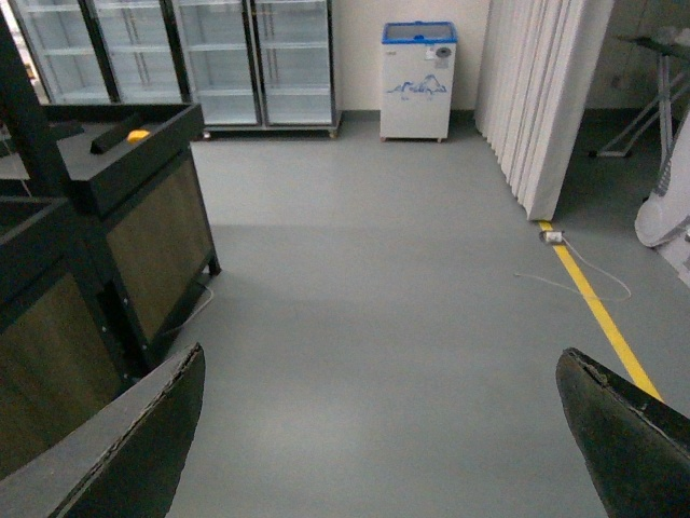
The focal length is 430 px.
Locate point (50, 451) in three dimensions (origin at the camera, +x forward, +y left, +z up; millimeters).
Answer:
(66, 46, -29)

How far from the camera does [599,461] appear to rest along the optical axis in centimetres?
8.5

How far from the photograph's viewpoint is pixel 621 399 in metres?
0.08

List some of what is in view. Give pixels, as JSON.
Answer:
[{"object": "small chest freezer", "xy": [417, 80]}, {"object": "white folding partition", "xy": [544, 97]}]

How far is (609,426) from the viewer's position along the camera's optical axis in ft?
0.27

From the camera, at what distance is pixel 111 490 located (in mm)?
66

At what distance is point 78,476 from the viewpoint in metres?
0.06

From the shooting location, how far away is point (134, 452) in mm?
71

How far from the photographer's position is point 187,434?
3.49 inches

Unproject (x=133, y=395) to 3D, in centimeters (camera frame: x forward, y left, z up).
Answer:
(7.8, 3.9, -2.4)

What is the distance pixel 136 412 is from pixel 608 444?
0.09m

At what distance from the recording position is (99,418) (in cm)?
7.3

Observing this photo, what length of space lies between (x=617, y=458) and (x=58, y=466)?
9.6cm
